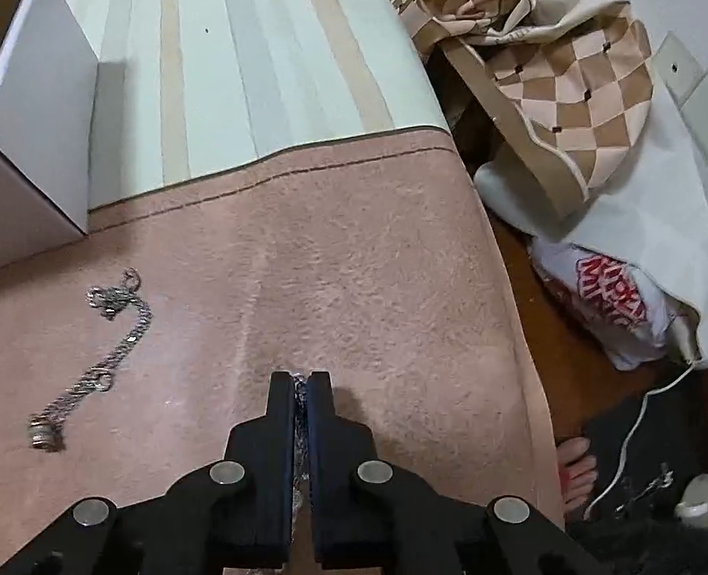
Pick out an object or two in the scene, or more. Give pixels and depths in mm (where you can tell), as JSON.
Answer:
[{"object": "pink blanket", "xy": [339, 252], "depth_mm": 151}, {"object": "silver chain", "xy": [298, 434]}]

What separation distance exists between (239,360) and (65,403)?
0.069 meters

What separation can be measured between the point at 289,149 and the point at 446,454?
0.124m

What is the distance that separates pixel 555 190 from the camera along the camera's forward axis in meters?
0.448

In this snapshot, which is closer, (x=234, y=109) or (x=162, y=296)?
(x=162, y=296)

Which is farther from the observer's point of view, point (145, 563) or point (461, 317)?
point (461, 317)

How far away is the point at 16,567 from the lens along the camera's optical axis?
0.142 feet

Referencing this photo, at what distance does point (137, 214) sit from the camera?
0.511 ft

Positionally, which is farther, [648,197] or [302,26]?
[648,197]

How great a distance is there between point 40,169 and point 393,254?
12.8cm

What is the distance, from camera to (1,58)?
9.7 centimetres

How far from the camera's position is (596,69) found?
459 mm

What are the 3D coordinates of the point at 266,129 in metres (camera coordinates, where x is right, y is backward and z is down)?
(-0.035, -0.168, -0.064)

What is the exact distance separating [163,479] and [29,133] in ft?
0.413

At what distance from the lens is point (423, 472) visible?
12.7 cm

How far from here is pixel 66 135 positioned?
5.63 inches

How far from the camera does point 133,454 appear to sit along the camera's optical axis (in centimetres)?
12.6

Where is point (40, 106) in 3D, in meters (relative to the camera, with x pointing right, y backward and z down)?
(-0.113, -0.121, -0.067)
